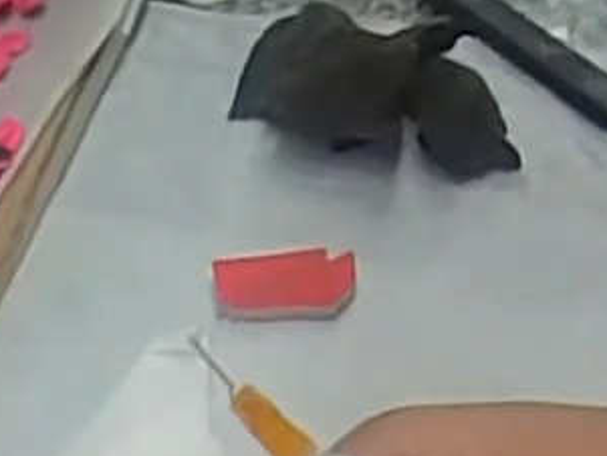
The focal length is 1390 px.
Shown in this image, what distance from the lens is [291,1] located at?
498mm

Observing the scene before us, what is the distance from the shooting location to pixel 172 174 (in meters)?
0.434

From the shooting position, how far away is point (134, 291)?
1.272 feet

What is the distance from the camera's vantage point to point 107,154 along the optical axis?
1.434ft

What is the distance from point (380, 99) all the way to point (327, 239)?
46mm

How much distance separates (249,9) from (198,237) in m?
0.111

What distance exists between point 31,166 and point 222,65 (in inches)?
3.51

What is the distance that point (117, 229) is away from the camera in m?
0.410

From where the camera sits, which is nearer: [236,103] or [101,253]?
[101,253]

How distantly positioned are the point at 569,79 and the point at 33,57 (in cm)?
17.0

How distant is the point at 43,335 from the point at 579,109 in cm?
18.3

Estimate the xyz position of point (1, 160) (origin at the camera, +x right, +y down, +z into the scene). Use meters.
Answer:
(-0.086, -0.019, 0.399)

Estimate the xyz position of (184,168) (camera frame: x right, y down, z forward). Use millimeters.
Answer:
(-37, -18, 437)

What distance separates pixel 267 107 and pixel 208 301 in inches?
3.11

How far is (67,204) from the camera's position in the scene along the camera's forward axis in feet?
1.378

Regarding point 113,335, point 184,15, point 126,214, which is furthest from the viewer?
point 184,15

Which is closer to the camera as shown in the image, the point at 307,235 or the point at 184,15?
the point at 307,235

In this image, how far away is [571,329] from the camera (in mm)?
391

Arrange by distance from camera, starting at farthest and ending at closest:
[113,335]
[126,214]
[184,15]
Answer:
[184,15] > [126,214] > [113,335]

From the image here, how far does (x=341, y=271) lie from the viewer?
1.281 ft

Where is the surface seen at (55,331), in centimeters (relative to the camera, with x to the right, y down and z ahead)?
(-6.8, 2.8, 38.0)

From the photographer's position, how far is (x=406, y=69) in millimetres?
417
